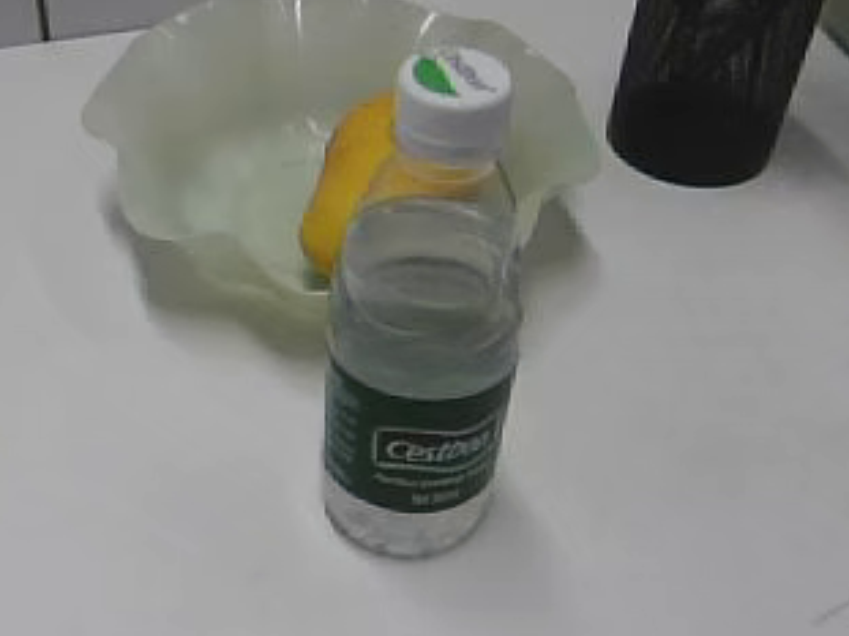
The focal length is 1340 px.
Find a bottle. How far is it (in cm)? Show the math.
Location: (424, 287)
Edges: (330, 298), (518, 306)
Size in the image = √((518 − 330)² + (306 − 298)²) = 188 px
Actual size ≈ 5.6 cm
Depth = focal length × actual size ÷ size in the image = 1340 × 5.6 ÷ 188 = 39.9 cm
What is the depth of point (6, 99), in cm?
65.5
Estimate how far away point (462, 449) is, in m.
0.424
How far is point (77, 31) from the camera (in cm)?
69.9
